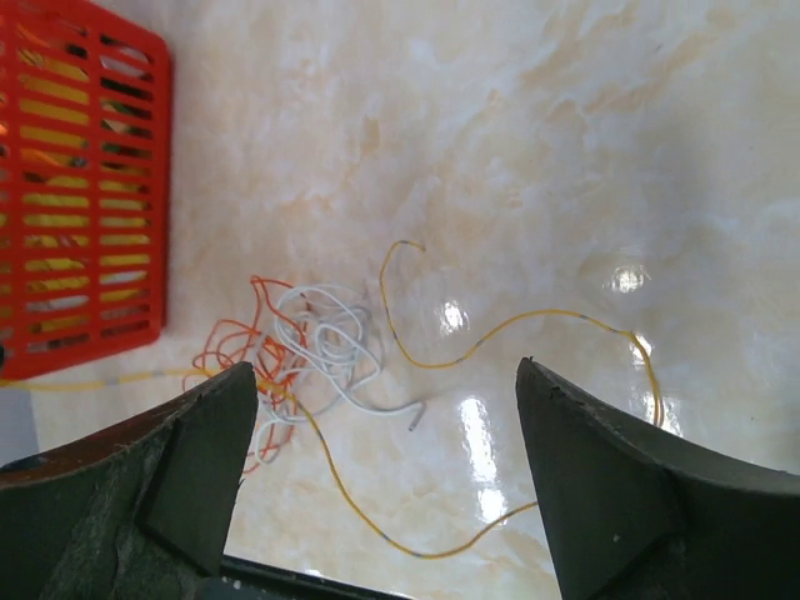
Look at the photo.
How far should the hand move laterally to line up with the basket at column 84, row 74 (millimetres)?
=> Left by 218 millimetres.
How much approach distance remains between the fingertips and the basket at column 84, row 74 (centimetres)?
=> 26.4 centimetres.
